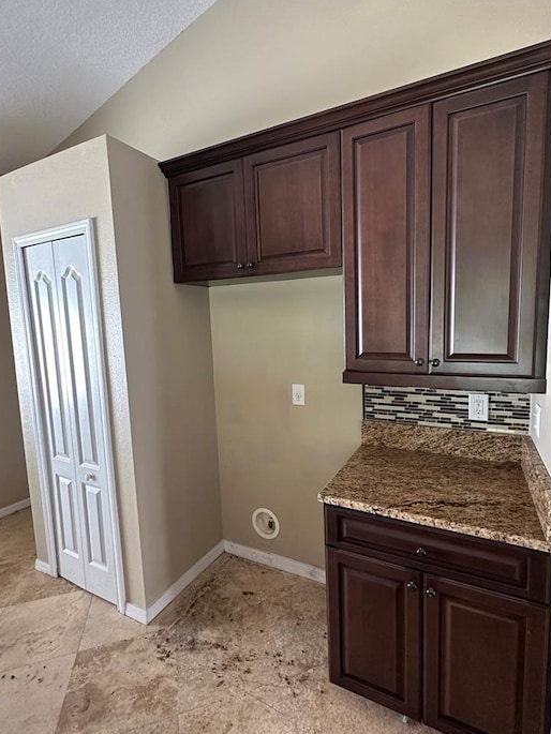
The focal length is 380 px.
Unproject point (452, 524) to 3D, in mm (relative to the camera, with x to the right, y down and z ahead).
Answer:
(579, 512, 1251)

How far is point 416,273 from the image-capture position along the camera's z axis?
1.46m

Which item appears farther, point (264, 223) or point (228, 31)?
point (228, 31)

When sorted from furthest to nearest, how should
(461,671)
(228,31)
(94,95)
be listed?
(94,95), (228,31), (461,671)

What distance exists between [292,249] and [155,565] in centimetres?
182

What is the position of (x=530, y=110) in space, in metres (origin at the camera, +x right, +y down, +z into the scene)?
(0.84, -0.84, 1.23)

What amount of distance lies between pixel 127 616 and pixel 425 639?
1.60 meters

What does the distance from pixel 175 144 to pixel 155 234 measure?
2.66 feet

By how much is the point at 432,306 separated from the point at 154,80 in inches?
92.5

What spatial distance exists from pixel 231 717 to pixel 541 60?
262 cm

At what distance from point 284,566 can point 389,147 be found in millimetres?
2371

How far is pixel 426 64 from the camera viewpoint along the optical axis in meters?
1.69

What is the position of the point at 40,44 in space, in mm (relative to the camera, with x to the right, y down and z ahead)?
(-1360, -1871, 2224)

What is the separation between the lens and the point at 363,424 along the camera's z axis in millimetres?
1985

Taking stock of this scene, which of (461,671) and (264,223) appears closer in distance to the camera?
(461,671)

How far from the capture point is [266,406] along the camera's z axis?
94.0 inches

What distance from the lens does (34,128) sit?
2862 millimetres

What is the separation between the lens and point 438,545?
1300 millimetres

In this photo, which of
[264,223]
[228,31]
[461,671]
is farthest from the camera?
[228,31]

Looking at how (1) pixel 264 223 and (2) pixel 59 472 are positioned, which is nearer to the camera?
(1) pixel 264 223

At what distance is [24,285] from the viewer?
2.21m

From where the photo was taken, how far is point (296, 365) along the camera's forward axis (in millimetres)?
2229

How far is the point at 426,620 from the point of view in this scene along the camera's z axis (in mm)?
1350
